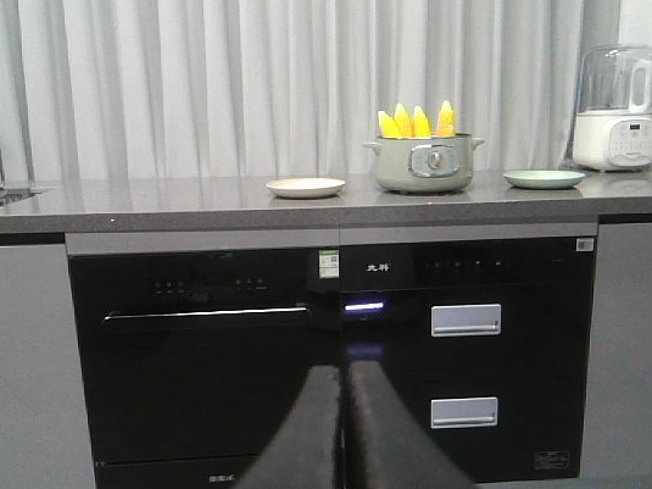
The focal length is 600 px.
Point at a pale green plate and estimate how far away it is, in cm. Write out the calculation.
Pixel: (544, 178)
Edge pixels: (506, 179), (581, 179)
Apparent size = 581 - 506 = 75 px
Real size ≈ 17.3 cm
Depth = focal length · real size / apparent size = 600 · 17.3 / 75 = 138.4 cm
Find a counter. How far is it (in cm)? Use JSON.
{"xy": [357, 205], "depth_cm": 131.6}
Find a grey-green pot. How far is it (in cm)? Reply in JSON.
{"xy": [421, 164], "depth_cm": 137.8}
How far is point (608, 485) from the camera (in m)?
1.522
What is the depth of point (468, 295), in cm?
137.5
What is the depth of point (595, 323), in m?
1.408
